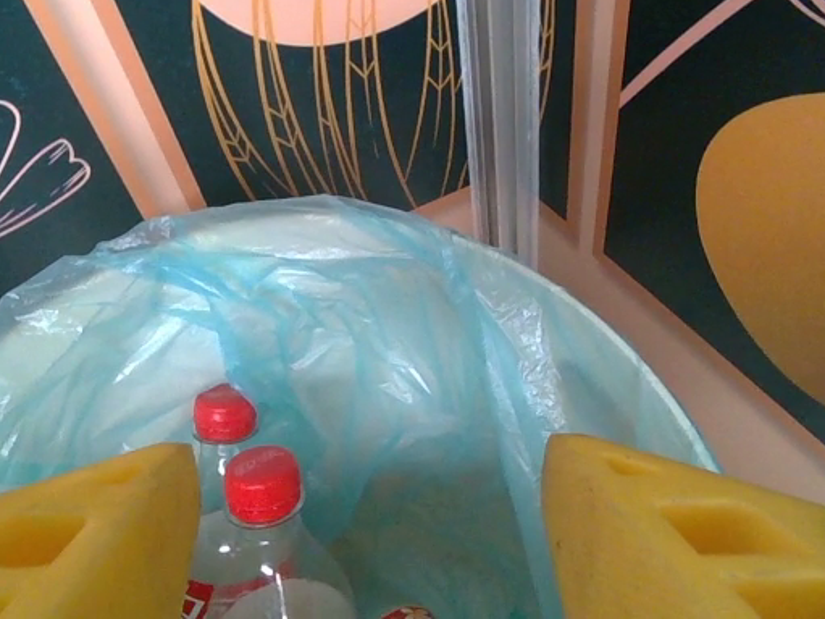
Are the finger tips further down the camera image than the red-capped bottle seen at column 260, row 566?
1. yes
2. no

2. no

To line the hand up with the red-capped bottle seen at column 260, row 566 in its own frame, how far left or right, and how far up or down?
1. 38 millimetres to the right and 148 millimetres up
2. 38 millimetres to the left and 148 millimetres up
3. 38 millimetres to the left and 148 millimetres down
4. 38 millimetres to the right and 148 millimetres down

3. 38 millimetres to the left and 148 millimetres down

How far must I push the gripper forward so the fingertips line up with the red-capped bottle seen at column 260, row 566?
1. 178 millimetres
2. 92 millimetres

2. 92 millimetres

